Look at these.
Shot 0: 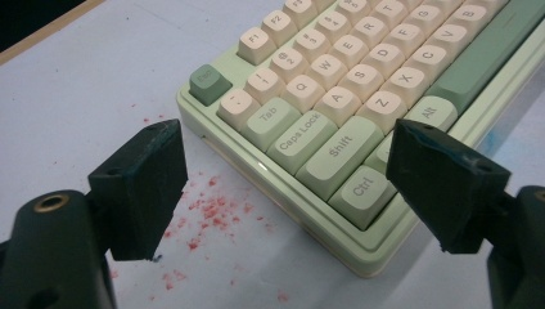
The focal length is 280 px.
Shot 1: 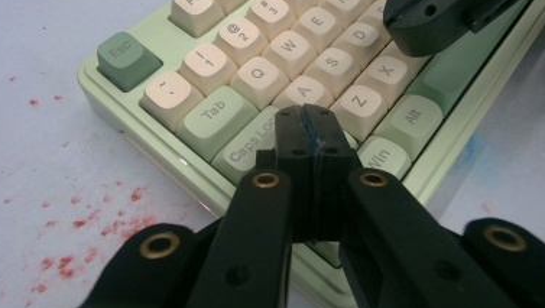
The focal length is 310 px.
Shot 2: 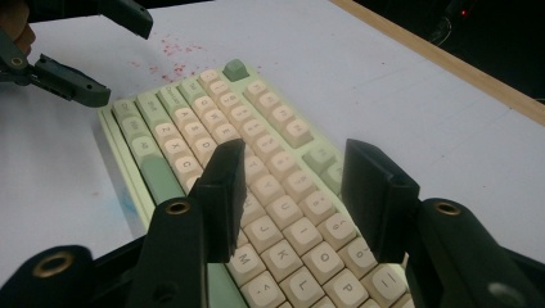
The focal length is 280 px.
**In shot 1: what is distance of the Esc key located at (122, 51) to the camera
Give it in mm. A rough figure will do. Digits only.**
122

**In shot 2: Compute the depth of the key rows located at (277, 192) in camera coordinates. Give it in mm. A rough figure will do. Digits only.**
178

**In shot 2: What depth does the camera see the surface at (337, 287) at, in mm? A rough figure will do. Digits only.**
144

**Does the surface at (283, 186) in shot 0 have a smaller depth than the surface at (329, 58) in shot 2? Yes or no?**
yes

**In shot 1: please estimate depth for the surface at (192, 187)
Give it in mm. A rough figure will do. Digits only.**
113

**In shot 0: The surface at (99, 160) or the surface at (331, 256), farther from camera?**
surface at (99, 160)

